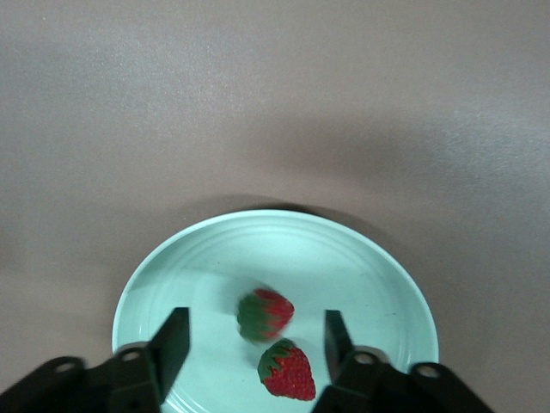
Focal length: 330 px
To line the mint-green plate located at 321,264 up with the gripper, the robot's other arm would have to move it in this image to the left.
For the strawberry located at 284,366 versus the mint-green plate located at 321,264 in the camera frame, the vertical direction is down.
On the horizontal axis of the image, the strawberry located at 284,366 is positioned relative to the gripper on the right.
